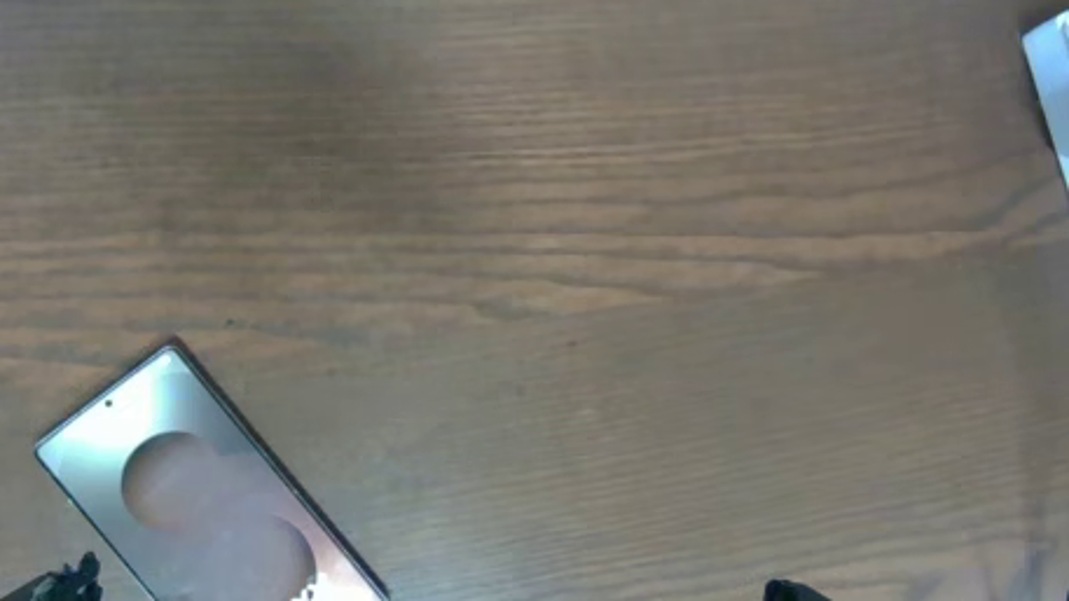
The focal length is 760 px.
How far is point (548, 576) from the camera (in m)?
0.379
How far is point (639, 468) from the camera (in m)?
0.398
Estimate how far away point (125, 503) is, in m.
0.337
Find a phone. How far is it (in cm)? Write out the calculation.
Pixel: (185, 492)
Endpoints: (148, 591), (292, 474)
Apparent size = sqrt((292 - 148)^2 + (591 - 474)^2) = 186 px
Real size: about 8.0 cm
Distance from the camera = focal length * real size / apparent size = 760 * 8.0 / 186 = 32.7 cm
